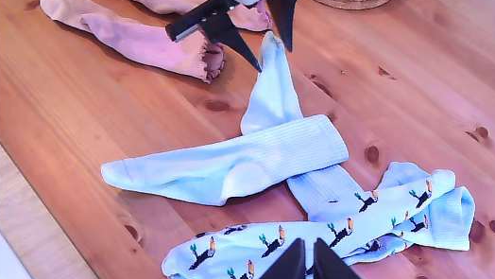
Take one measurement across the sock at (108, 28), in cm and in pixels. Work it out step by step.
Real size ≈ 24.1 cm
Edge pixels: (40, 6), (223, 65)
Size in the image = √((223 − 40)² + (65 − 6)²) = 192 px
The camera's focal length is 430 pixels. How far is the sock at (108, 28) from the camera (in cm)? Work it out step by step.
Distance = focal length × real size / size in the image = 430 × 24.1 / 192 = 54.0 cm
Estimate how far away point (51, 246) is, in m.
1.195
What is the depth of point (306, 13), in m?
0.610
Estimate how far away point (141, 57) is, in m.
0.508
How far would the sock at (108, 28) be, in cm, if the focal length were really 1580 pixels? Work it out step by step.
Distance = focal length × real size / size in the image = 1580 × 24.1 / 192 = 198.3 cm
